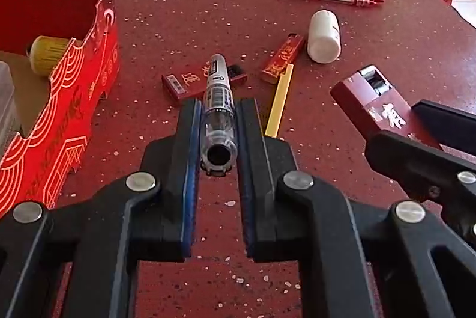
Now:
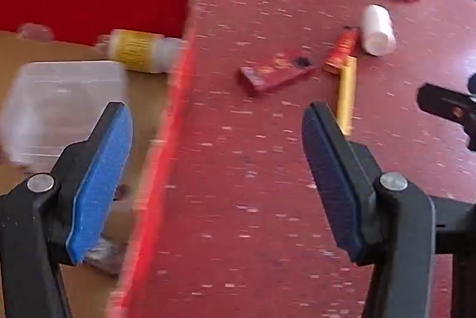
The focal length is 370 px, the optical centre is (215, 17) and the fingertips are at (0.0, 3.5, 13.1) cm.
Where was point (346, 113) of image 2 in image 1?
[278, 121]
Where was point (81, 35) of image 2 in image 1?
[12, 43]
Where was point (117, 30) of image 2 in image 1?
[40, 36]
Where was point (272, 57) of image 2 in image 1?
[203, 65]
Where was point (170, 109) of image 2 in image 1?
[51, 108]
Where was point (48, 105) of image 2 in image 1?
out of view
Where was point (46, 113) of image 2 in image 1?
out of view
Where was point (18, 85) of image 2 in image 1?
out of view
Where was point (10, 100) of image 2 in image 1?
out of view
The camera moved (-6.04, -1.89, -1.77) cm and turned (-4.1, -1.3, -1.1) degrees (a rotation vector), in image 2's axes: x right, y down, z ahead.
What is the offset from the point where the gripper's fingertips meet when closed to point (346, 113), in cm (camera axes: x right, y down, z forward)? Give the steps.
Same point in image 1: (278, 121)
Lens distortion: too large to triangulate
Depth by eye ~ 29.1 cm
Right of the camera ~ 11.1 cm
Down from the camera ~ 8.1 cm
Offset = (right, down, depth) - fingertips = (11.1, 8.1, 29.1) - (0.0, 3.5, 13.1) = (11.1, 4.6, 16.0) cm
Would the fingertips close on that exact spot? no
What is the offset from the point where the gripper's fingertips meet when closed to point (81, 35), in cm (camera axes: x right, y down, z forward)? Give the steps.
Same point in image 1: (12, 43)
Lens distortion: too large to triangulate
Depth by eye ~ 34.6 cm
Right of the camera ~ -13.1 cm
Down from the camera ~ 1.7 cm
Offset = (right, down, depth) - fingertips = (-13.1, 1.7, 34.6) - (0.0, 3.5, 13.1) = (-13.1, -1.8, 21.5) cm
Would the fingertips close on that exact spot? no
